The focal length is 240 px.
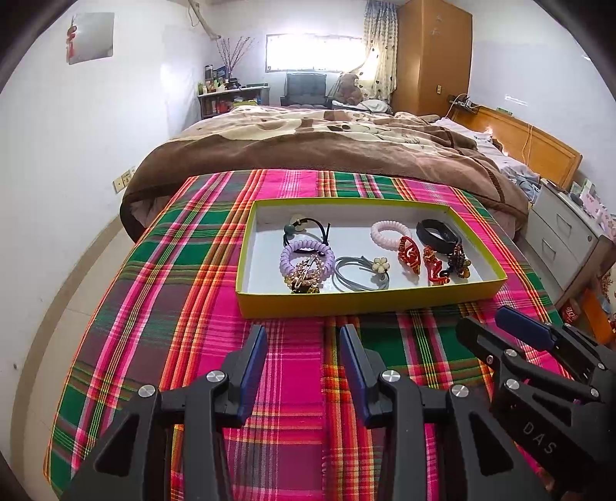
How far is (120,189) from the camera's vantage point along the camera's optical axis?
3.800 ft

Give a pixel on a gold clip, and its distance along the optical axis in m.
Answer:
(306,276), 0.211 m

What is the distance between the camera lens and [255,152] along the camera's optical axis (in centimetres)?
68.3

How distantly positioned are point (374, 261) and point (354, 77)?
281.2 centimetres

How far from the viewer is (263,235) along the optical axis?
0.277 m

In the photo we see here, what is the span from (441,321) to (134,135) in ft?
6.384

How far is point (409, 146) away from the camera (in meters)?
0.886

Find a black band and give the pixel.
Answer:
(437, 231)

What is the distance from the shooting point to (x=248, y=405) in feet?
0.240

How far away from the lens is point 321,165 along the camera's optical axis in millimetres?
691

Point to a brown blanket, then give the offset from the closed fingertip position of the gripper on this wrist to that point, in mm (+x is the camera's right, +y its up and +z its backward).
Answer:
[327, 147], offset (79, 460, -614)

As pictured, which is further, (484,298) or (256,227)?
(256,227)

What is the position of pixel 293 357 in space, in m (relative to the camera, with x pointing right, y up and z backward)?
(-0.009, -0.067, -0.172)

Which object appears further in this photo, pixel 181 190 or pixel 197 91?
pixel 197 91

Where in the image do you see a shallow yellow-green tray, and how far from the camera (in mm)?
[362,299], 183 mm

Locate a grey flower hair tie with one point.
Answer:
(362,272)

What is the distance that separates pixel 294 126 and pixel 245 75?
6.972 ft

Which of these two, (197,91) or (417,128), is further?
(197,91)

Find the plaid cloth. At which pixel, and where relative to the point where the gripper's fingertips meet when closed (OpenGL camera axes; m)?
(185, 278), offset (-0.125, 0.026, -0.095)

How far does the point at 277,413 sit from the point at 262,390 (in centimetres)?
2.1

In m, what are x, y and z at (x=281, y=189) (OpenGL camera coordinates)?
(-0.039, 0.131, -0.372)

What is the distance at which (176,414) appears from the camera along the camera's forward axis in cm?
6.0

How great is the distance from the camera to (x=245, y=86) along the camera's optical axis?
7.016 ft
